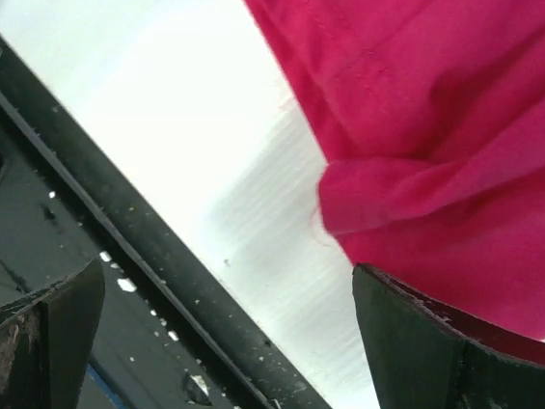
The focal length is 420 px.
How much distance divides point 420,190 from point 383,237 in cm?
2.8

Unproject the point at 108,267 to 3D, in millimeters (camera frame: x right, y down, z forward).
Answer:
(-86, 33, 212)

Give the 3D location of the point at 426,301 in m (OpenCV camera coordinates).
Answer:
(0.039, 0.025, 0.110)

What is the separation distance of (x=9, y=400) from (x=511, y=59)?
0.17 meters

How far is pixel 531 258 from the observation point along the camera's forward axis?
0.491ft

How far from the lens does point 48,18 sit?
0.640ft

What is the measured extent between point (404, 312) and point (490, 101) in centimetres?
7.9

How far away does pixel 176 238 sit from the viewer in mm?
203

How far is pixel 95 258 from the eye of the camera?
21.3cm

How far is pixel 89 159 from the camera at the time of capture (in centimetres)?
21.2

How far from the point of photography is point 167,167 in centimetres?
19.1

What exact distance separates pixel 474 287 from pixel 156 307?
0.14 meters

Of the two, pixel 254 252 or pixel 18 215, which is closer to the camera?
pixel 254 252

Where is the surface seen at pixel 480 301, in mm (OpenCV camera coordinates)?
(76, 36, 158)

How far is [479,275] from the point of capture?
0.16 m

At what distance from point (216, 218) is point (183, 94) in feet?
0.19

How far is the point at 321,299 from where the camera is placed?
7.07 inches

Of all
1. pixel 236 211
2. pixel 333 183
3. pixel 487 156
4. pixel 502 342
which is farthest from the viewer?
pixel 236 211

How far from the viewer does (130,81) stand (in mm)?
188

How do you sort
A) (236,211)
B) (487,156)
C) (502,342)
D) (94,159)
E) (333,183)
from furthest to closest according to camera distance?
1. (94,159)
2. (236,211)
3. (333,183)
4. (487,156)
5. (502,342)

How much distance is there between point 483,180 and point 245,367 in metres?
0.14

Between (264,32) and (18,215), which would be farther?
(18,215)

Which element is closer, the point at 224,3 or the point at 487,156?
the point at 487,156
